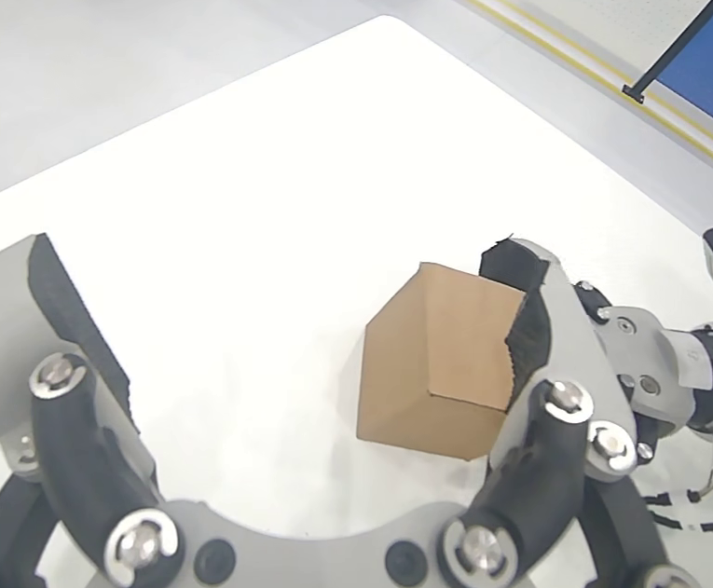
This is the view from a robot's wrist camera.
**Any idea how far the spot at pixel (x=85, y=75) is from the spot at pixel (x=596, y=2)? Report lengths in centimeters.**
266.9 cm

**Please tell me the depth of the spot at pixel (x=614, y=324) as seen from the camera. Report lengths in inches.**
11.1 in

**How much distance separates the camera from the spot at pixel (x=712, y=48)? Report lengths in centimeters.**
229.3 cm

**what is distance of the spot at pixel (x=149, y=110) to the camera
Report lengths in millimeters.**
1210 mm

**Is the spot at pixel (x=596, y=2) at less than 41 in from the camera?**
no

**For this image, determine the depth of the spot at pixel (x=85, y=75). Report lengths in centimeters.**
118.8 cm

